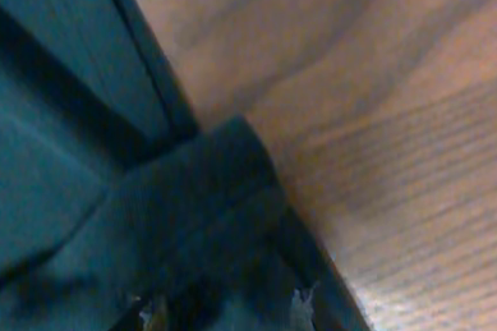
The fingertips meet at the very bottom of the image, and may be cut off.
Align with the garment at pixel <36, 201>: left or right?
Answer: left
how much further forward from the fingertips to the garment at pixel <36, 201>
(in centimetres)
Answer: 4.6cm
